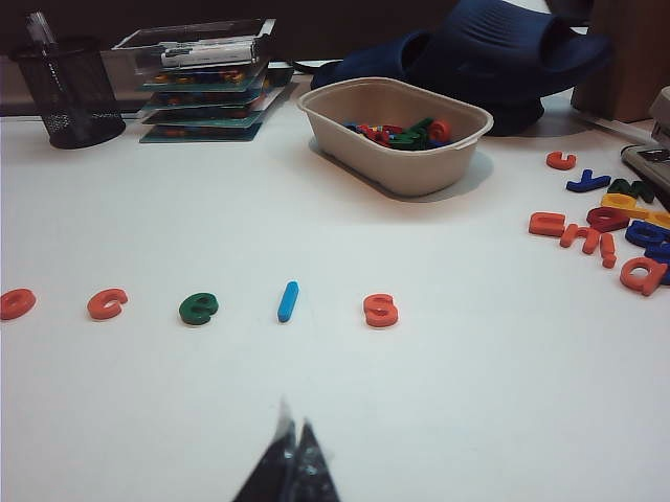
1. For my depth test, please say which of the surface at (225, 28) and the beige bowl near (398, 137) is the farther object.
surface at (225, 28)
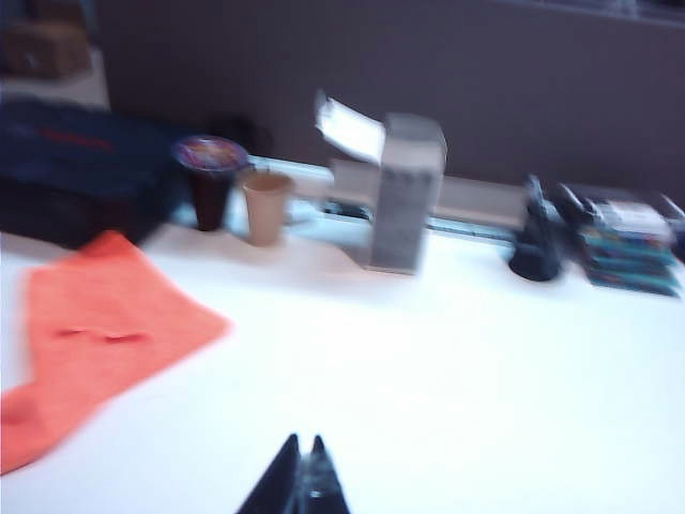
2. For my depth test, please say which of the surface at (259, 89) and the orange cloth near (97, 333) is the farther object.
surface at (259, 89)
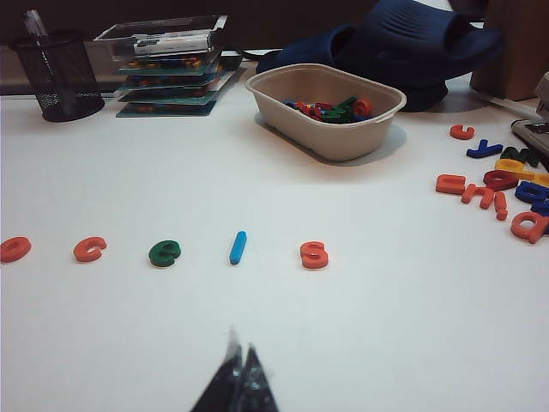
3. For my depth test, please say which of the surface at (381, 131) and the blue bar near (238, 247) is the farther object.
surface at (381, 131)
